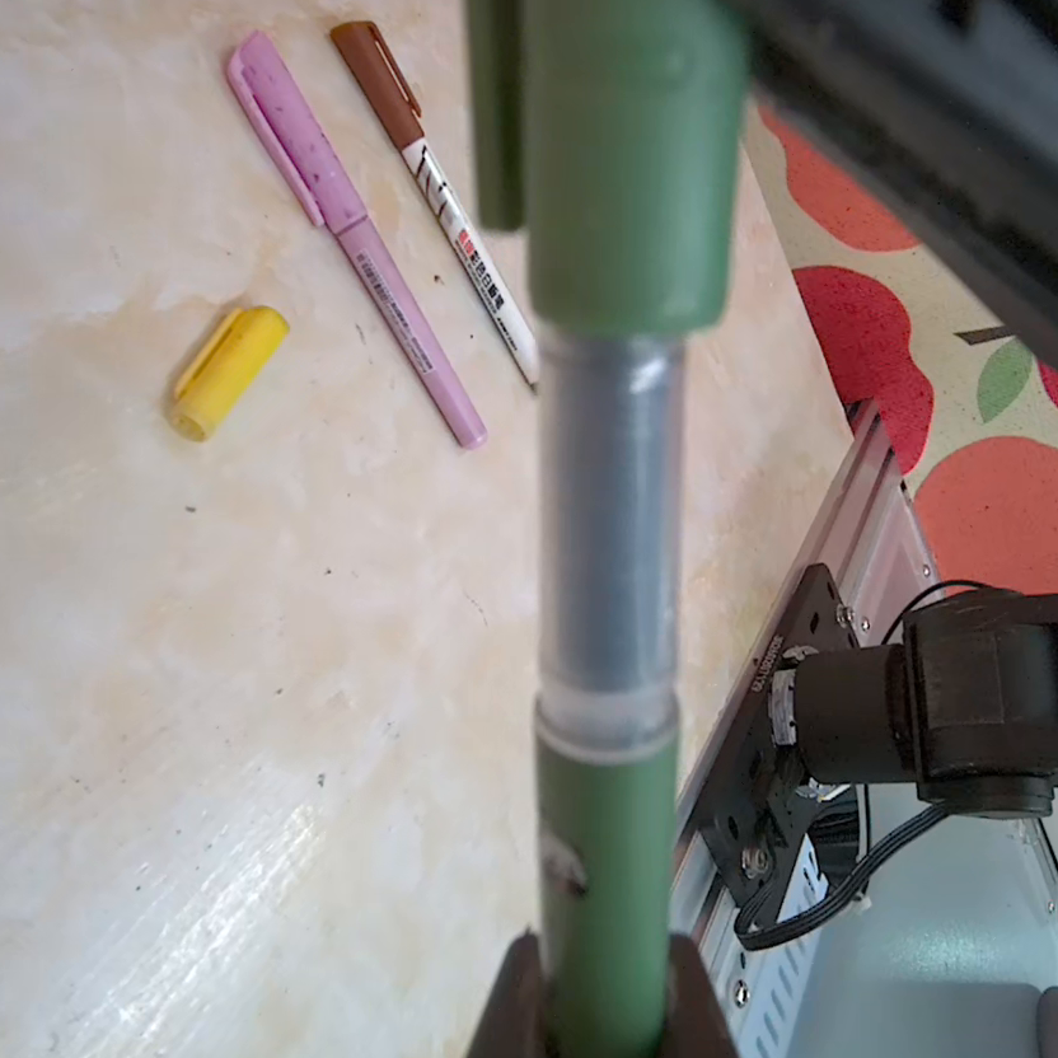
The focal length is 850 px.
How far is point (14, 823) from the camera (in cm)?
17.9
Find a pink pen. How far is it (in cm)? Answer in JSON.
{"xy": [254, 70], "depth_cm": 25.7}
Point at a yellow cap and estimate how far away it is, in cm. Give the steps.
Position in the image: (229, 361)
Edge pixels: (178, 430), (269, 307)
Size in pixels = sqrt((269 - 178)^2 + (430 - 307)^2) = 153 px
True size: about 4.1 cm
Depth = focal length * true size / size in pixels = 850 * 4.1 / 153 = 22.8 cm
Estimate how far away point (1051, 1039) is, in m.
0.663
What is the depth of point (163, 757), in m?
0.205
